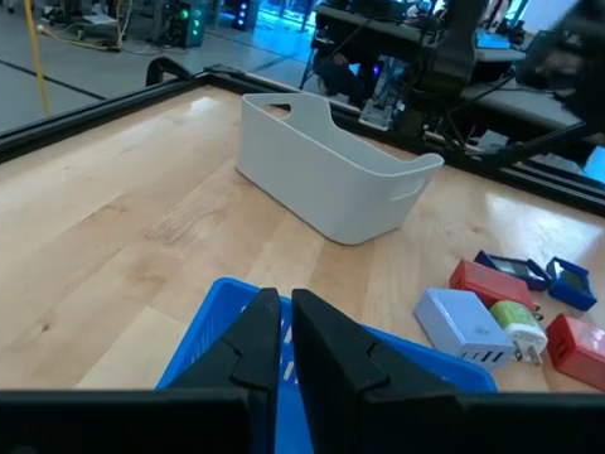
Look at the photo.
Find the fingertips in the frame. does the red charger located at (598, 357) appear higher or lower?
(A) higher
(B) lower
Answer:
(B) lower
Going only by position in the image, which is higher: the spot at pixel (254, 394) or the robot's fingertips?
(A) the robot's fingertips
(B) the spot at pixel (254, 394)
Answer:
(A) the robot's fingertips
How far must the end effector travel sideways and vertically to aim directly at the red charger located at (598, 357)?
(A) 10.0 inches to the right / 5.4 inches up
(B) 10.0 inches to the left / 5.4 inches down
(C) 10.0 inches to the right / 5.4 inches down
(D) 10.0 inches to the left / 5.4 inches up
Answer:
(C) 10.0 inches to the right / 5.4 inches down
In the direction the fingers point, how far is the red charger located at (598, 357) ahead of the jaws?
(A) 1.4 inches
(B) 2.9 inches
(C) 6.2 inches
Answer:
(C) 6.2 inches
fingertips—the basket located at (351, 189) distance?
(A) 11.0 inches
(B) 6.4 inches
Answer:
(A) 11.0 inches
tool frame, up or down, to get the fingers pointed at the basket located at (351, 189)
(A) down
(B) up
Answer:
(A) down
